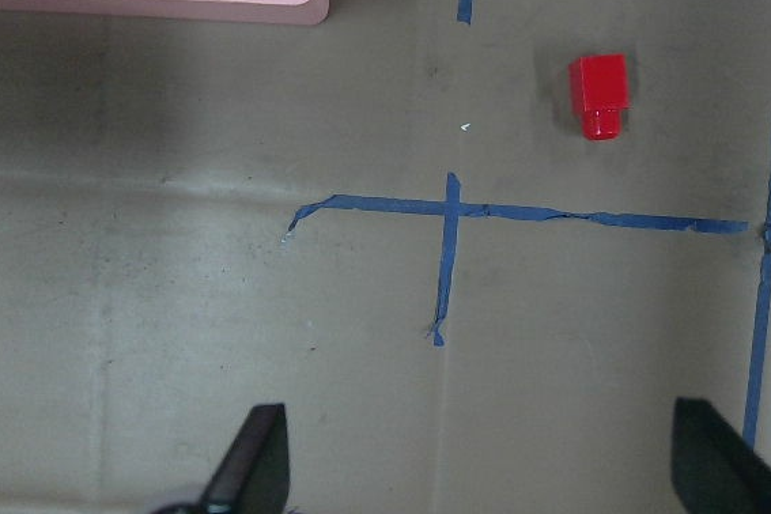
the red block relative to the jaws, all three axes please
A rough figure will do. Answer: 102 mm right / 91 mm up / 279 mm forward
